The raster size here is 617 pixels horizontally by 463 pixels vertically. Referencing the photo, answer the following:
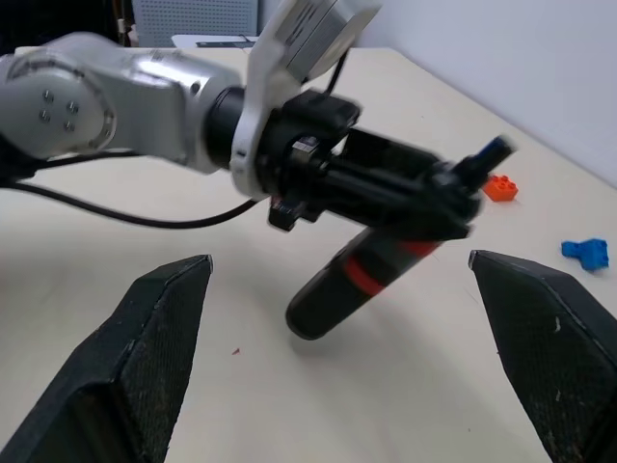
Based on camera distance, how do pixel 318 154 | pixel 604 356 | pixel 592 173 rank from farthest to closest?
pixel 592 173 → pixel 318 154 → pixel 604 356

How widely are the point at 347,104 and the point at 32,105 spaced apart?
17.0 centimetres

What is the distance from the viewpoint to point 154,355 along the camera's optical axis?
67 mm

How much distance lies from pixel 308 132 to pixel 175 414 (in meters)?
0.15

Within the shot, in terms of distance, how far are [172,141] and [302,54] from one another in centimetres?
8.9

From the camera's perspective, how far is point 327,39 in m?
0.18

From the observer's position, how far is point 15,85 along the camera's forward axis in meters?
0.20

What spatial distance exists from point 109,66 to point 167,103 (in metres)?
0.04

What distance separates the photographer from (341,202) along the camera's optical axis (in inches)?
7.52

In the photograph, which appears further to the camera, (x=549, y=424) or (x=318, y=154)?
(x=318, y=154)

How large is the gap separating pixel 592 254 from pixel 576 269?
0.03m

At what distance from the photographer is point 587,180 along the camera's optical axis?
0.61 metres

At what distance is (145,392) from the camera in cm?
6.4

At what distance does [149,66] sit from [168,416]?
0.631ft

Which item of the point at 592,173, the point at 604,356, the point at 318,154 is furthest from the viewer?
the point at 592,173

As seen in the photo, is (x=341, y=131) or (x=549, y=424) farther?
(x=341, y=131)

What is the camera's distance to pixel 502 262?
0.289 ft

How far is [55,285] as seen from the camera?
30.0cm

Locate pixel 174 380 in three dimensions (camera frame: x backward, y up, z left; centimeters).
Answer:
(-7.5, -2.9, 2.6)

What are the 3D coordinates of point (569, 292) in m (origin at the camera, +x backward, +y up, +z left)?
(-0.071, -0.011, -0.050)

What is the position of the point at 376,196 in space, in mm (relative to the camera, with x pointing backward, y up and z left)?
(-181, 18, -35)

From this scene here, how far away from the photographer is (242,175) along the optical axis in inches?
8.07

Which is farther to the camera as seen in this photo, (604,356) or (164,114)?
(164,114)
